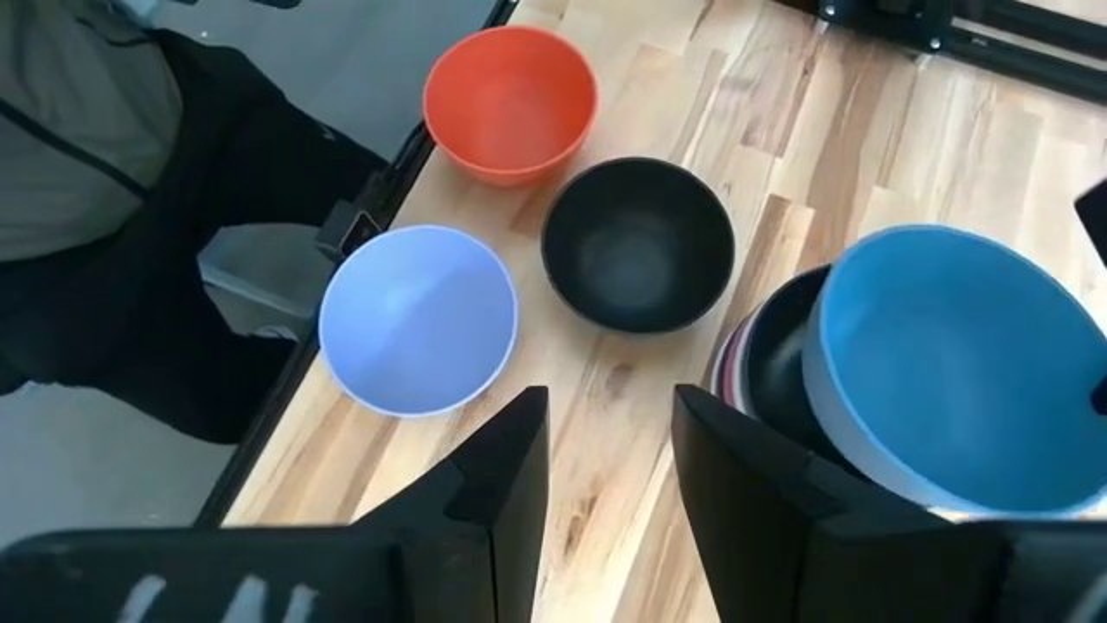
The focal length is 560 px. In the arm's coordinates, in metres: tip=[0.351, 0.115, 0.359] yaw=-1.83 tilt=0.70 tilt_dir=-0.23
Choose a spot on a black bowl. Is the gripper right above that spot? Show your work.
Black bowl: pixel (635, 234)
Going straight down, the gripper lands at: (587, 486)
Gap right in the picture ≈ 0.043 m
Gap up in the picture ≈ 0.209 m
Picture right, in the arm's axes = (cos(yaw), sin(yaw)) = (cos(-1.83), sin(-1.83)) = (-0.256, -0.967)
Picture up, in the arm's axes = (-sin(yaw), cos(yaw)) = (0.967, -0.256)
Move = gap right * picture right + gap up * picture up = 0.043 * (-0.256, -0.967) + 0.209 * (0.967, -0.256) = (0.191, -0.095) m
Target = tip + move = (0.351, 0.115) + (0.191, -0.095) = (0.542, 0.020) m
Distance to move = sqrt(0.191^2 + (-0.095)^2) = 0.213 m
Lined up (within 0.02 m)? 0.213 >= 0.02, so no
